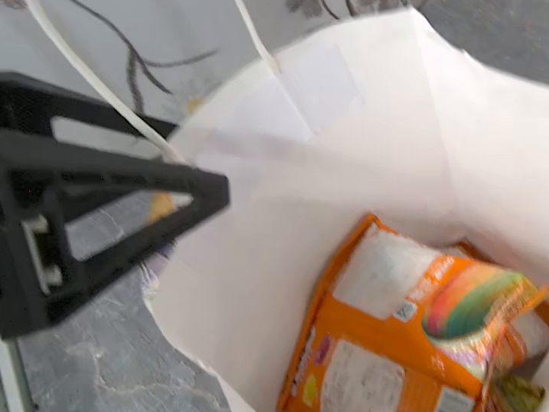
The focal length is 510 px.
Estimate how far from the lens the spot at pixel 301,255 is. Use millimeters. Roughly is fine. approximately 342 mm
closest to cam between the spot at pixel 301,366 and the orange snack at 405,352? the orange snack at 405,352
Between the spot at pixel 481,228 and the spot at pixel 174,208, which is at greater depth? the spot at pixel 481,228
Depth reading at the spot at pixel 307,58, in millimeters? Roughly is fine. approximately 277 mm
